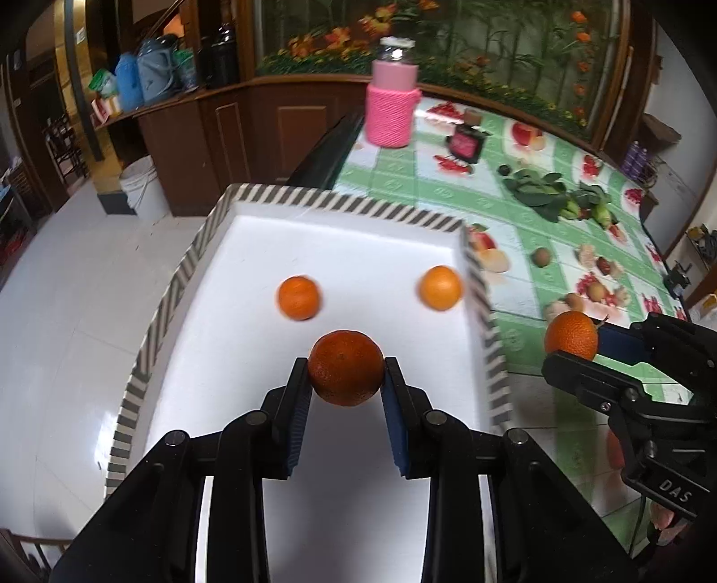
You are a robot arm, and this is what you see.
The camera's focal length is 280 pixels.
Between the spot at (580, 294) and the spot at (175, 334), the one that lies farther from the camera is the spot at (580, 294).
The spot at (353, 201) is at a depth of 9.2 inches.
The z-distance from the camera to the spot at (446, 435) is 2.7 inches.
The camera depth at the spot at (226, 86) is 35.4 inches.
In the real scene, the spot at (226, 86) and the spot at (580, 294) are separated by 55.3 inches, point to point.
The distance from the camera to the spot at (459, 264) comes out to 9.3 inches.
